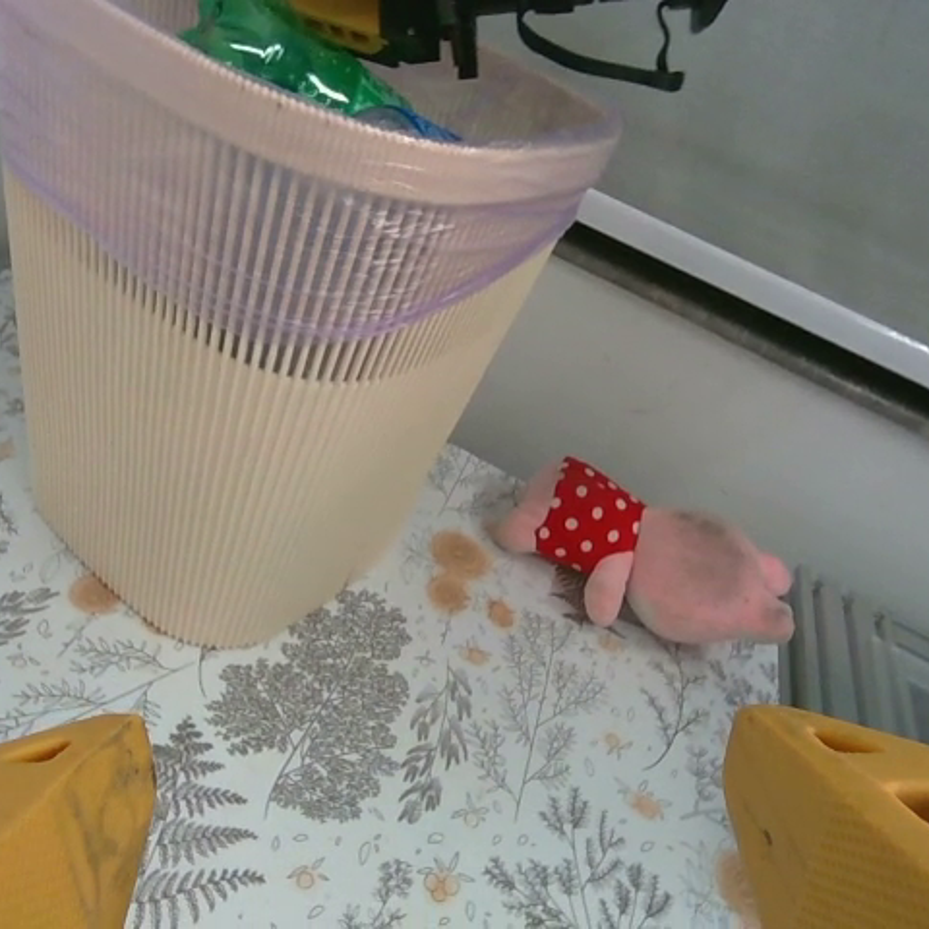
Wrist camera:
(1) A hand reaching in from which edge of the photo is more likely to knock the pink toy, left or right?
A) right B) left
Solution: A) right
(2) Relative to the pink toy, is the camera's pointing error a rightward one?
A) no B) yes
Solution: A) no
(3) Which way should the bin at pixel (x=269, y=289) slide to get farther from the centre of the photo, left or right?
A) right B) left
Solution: B) left
